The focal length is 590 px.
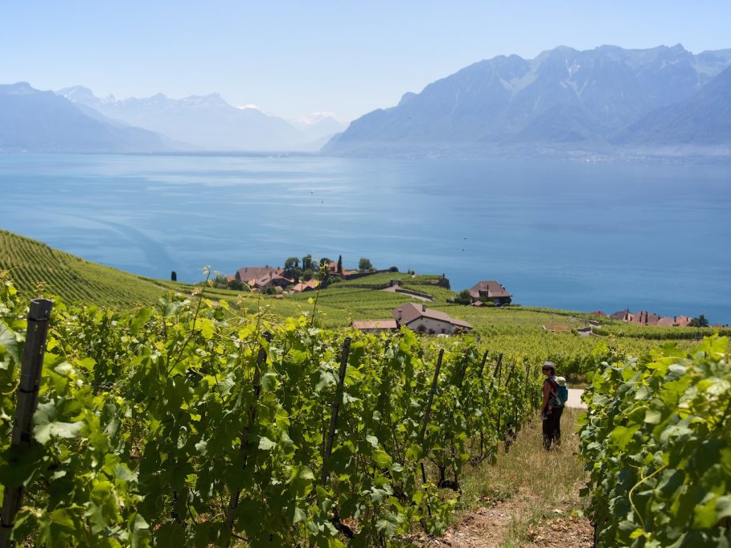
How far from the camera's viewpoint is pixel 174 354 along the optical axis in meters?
3.52

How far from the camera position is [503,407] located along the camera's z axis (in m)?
9.73

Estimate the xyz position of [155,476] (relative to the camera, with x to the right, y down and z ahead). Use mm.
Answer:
(-1214, 1176, 3397)

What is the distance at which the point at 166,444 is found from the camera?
11.2 feet

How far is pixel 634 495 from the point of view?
3180 millimetres

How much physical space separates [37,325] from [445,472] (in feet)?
20.2

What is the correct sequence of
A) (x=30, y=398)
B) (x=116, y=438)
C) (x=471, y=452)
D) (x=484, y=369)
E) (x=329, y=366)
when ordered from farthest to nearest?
(x=484, y=369) > (x=471, y=452) > (x=329, y=366) > (x=116, y=438) > (x=30, y=398)

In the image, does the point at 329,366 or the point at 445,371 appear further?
the point at 445,371

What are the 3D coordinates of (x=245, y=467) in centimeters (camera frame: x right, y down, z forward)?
(-67, 108, 327)

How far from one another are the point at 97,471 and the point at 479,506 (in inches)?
196

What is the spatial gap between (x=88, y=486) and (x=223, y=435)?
85 cm

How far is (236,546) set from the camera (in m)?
4.47

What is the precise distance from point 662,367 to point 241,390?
2324 mm

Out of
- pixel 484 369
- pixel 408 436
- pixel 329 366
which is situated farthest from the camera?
pixel 484 369

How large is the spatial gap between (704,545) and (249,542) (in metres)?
2.31

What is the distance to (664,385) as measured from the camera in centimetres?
240

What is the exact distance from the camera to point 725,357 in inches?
103

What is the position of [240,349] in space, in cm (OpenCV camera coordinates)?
(-74, 45, 350)

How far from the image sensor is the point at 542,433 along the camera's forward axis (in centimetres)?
1048

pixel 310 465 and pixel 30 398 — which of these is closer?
pixel 30 398

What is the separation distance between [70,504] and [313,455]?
2495mm

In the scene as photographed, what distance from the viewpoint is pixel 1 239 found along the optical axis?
232 feet

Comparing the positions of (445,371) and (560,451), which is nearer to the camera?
(445,371)
